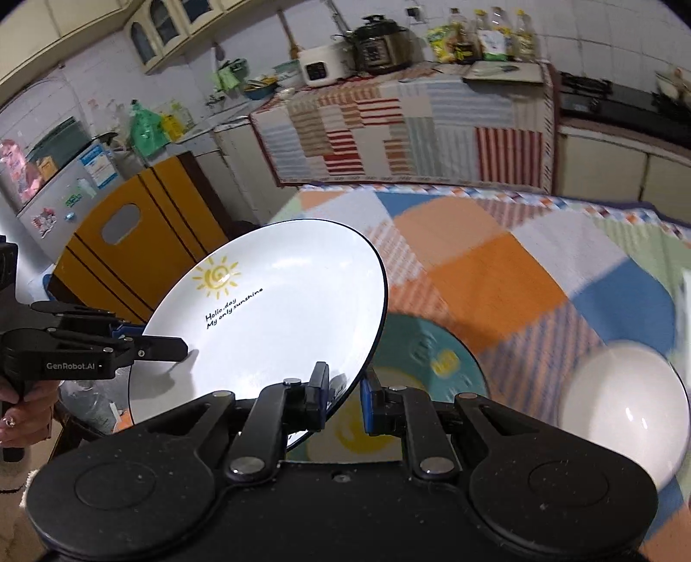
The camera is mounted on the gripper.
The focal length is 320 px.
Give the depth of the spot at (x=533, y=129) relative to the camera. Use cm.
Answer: 84.3 cm or so.
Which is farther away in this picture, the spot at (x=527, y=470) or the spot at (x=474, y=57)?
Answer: The spot at (x=474, y=57) is deeper.
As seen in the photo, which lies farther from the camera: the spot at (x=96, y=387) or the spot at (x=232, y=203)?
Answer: It would be the spot at (x=232, y=203).
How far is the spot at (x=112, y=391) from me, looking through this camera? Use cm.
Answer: Maybe 111.6 cm.
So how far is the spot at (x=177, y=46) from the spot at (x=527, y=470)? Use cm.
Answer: It's about 231.9 cm.
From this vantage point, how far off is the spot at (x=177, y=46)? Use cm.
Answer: Somewhere near 133.8 cm.
